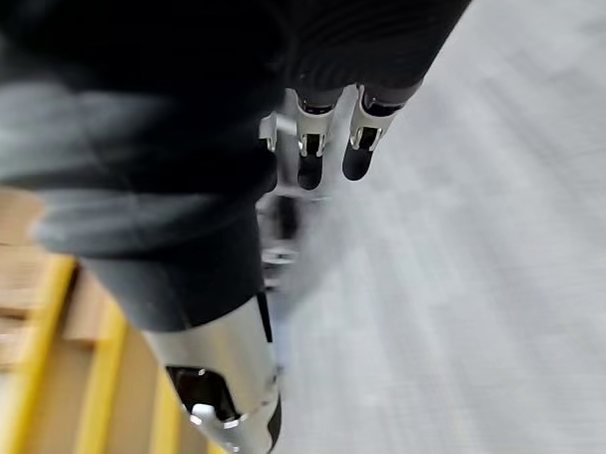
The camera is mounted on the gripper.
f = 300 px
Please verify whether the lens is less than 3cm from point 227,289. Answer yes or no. No.
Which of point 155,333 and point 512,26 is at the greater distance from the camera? Point 512,26.
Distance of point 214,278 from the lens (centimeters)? Roughly 6.6cm.
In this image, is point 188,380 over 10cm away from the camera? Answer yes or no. No.
